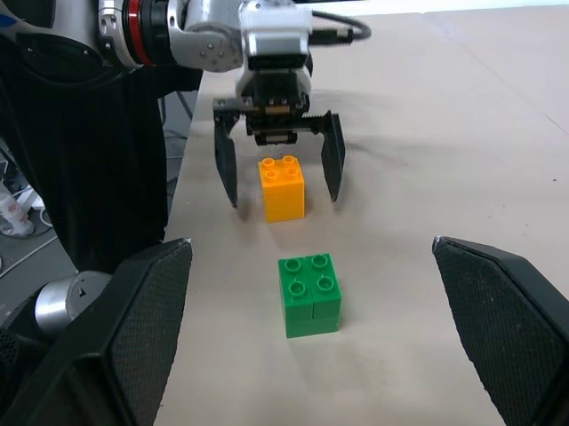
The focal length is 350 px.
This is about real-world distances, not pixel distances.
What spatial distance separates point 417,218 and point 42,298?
0.376m

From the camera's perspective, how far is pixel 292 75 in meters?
0.254

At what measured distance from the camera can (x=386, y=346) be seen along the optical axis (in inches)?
7.85

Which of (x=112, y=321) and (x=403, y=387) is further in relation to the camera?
(x=403, y=387)

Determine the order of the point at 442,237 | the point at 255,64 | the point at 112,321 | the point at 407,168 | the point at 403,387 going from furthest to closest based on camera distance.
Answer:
the point at 407,168 → the point at 255,64 → the point at 403,387 → the point at 442,237 → the point at 112,321

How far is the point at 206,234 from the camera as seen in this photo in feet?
0.877

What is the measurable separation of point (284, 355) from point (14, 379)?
0.768ft

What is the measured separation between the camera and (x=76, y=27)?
274 millimetres

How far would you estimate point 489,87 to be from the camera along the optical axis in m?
0.429

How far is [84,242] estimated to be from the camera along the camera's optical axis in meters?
0.779

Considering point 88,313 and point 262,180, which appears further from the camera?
point 262,180

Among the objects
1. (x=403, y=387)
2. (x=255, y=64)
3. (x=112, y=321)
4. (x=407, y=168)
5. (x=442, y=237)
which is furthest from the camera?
(x=407, y=168)

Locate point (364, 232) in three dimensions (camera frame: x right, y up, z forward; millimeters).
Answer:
(64, -15, 263)

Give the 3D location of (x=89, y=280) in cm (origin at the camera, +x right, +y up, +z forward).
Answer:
(-20.9, -7.6, 38.4)

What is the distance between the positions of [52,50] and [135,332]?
0.305m

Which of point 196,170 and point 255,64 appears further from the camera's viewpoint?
point 196,170

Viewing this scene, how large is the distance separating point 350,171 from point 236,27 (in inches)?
6.01

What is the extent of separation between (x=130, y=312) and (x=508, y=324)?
0.073m

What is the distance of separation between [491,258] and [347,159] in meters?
0.258

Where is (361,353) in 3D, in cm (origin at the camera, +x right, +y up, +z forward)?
(4.6, -8.0, 19.7)

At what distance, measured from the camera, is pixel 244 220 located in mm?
277

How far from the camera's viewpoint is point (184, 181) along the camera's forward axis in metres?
0.314

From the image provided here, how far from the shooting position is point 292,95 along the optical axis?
0.841ft
